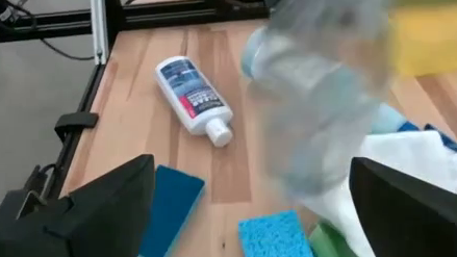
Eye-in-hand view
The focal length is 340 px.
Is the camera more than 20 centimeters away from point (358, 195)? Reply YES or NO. NO
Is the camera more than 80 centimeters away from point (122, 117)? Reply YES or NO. NO
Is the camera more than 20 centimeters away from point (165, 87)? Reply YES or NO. YES
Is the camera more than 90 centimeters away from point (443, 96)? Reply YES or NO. NO
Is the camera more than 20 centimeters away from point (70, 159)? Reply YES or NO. YES
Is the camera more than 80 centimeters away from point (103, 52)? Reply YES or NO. NO
